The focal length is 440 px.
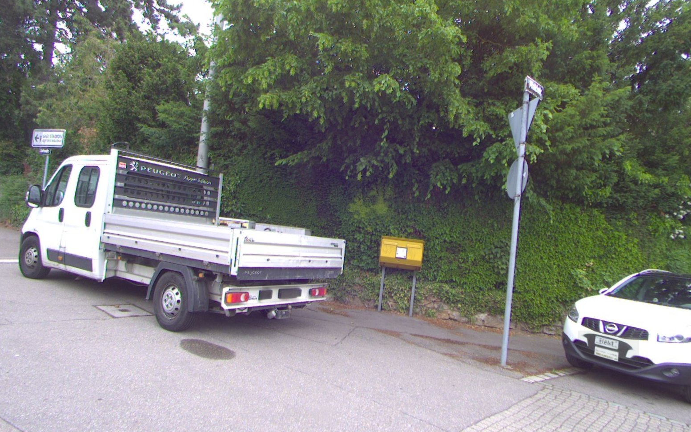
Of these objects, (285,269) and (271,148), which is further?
(271,148)

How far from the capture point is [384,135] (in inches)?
279

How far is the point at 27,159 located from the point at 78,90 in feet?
14.2

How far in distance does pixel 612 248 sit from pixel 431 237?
12.5ft

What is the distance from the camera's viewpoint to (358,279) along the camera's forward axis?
914 cm

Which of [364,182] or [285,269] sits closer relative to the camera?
[285,269]

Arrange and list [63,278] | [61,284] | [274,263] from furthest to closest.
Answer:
1. [63,278]
2. [61,284]
3. [274,263]

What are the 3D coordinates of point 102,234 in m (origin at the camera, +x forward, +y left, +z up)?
(6.39, 3.48, -0.25)

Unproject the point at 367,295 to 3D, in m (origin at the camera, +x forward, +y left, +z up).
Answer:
(9.11, -0.46, -1.59)

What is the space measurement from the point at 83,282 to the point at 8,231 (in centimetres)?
896

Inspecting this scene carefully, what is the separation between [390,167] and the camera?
777 cm

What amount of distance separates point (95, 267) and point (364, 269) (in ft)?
16.0

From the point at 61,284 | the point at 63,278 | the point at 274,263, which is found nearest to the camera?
the point at 274,263

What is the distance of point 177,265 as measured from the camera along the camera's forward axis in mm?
5392

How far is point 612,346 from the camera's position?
216 inches

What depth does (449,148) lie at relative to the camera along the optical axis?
8098mm

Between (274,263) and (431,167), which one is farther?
(431,167)

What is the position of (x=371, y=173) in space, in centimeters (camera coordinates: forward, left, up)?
(903, -53, 83)

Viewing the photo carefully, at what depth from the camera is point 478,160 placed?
857 cm

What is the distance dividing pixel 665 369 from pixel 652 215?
534 cm

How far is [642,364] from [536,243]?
3.58 m

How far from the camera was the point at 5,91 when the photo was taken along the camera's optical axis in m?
16.5

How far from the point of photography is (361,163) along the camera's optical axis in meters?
7.84
